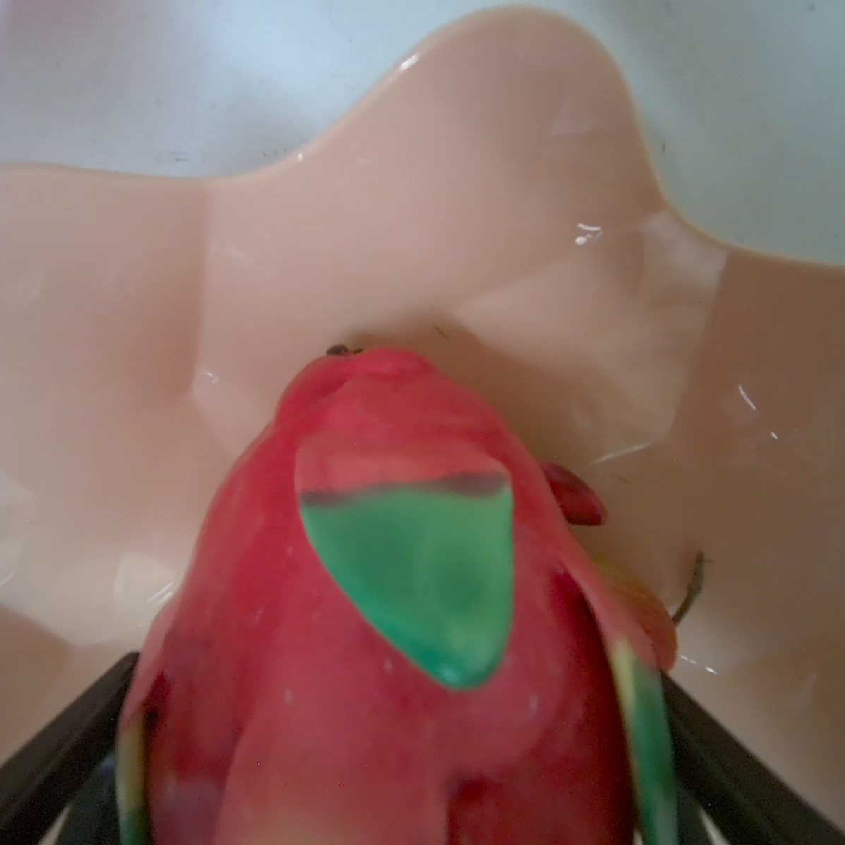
The distance separating the peach bowl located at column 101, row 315 from the fingertips is 0.085 m.
